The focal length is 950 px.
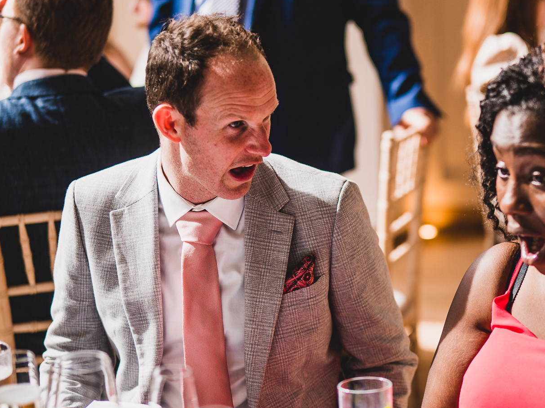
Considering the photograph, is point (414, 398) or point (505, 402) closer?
point (505, 402)

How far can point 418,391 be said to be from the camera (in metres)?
3.70

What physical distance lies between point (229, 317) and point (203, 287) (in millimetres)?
82

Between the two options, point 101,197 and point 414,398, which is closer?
point 101,197

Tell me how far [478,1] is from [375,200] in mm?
2124

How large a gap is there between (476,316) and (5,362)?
0.76m

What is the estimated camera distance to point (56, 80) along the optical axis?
2.48 metres

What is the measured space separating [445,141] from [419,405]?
10.9 ft

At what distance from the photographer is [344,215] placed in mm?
1876

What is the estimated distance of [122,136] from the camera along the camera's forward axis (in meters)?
2.52

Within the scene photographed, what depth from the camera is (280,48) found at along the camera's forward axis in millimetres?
3652

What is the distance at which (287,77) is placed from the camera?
3.66m

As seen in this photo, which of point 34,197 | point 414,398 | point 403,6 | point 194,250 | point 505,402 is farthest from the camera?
point 403,6

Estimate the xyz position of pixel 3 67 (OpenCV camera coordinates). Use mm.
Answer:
(-698, -358, 2585)

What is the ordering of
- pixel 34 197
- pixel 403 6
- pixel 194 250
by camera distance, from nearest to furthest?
pixel 194 250 < pixel 34 197 < pixel 403 6

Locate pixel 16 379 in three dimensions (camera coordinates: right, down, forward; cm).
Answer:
(-33, 23, 130)

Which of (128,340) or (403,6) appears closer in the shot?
(128,340)

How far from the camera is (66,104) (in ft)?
8.14

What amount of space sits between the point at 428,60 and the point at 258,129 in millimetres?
4784

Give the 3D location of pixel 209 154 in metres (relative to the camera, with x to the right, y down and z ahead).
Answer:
(-0.12, -0.09, 1.85)

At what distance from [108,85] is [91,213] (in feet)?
5.12

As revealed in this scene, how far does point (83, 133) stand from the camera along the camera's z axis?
2484 millimetres

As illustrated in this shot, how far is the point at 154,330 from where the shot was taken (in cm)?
186
